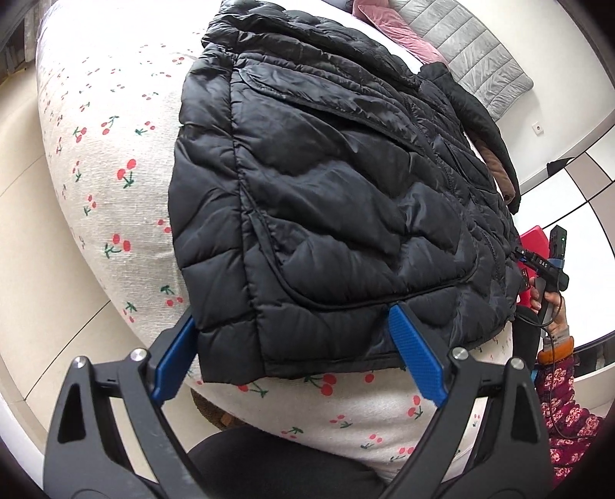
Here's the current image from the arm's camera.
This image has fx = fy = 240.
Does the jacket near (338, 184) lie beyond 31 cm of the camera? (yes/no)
No

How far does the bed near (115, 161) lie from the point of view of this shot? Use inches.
4.2 in

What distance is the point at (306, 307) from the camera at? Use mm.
98 mm

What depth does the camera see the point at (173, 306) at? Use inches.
4.2 in

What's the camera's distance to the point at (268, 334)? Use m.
0.090 m

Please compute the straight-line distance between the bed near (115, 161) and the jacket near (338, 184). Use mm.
140 mm

